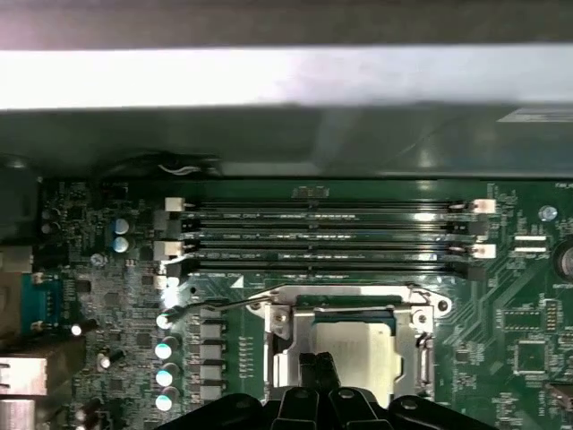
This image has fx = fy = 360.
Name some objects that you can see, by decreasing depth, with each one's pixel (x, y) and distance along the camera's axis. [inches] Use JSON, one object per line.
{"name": "green motherboard", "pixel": [122, 253], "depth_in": 7.2}
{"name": "silver cylindrical capacitor", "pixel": [52, 227], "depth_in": 7.1}
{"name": "black RAM slot", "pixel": [226, 254], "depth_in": 7.1}
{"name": "black RAM slot", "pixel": [208, 234], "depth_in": 7.0}
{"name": "black RAM slot", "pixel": [340, 217], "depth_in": 7.0}
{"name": "silver cylindrical capacitor", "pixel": [91, 407], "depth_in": 6.9}
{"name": "silver cylindrical capacitor", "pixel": [168, 396], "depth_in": 6.9}
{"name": "silver cylindrical capacitor", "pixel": [167, 317], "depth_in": 6.9}
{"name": "silver cylindrical capacitor", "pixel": [121, 245], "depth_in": 6.9}
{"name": "silver cylindrical capacitor", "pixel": [121, 226], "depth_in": 6.9}
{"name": "silver cylindrical capacitor", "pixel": [168, 345], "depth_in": 6.9}
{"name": "silver cylindrical capacitor", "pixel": [169, 373], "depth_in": 6.8}
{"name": "silver cylindrical capacitor", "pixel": [81, 329], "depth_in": 6.8}
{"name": "silver cylindrical capacitor", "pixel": [106, 361], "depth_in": 6.7}

